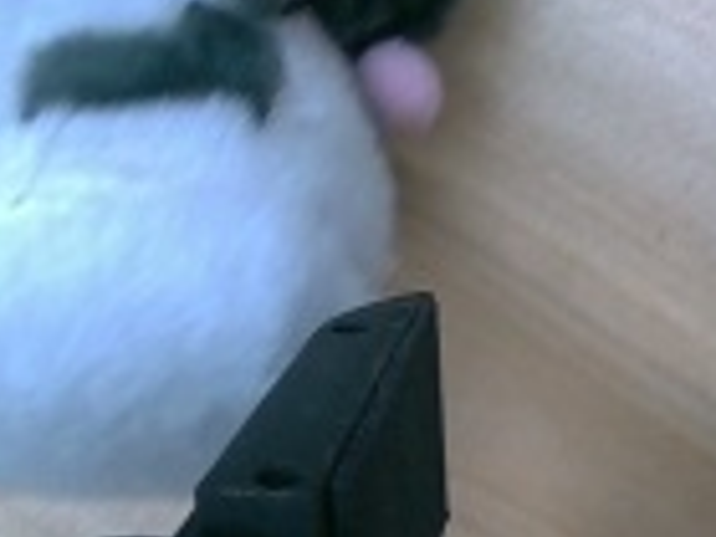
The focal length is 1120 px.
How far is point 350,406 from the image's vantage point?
79 millimetres

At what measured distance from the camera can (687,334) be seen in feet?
0.422

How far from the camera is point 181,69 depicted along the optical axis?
97 mm

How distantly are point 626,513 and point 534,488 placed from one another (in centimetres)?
1.1

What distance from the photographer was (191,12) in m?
0.100

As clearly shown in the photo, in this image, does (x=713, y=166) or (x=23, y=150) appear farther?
(x=713, y=166)

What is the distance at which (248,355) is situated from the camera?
3.79 inches

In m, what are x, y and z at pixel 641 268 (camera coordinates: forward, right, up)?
(0.131, 0.034, 0.000)

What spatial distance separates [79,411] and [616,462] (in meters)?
0.062

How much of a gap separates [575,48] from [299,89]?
0.049 meters

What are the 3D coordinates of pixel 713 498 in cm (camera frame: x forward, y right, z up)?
(12.4, 4.1, -2.7)

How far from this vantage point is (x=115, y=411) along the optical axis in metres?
0.097

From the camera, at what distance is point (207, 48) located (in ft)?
0.323

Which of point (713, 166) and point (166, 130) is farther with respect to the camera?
point (713, 166)

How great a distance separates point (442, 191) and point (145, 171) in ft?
0.170

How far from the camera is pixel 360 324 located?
0.091 m

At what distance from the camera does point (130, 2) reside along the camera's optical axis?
99 mm

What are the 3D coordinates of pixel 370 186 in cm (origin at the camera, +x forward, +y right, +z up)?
(10.7, 0.2, 0.8)

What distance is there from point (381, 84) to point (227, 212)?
0.101ft
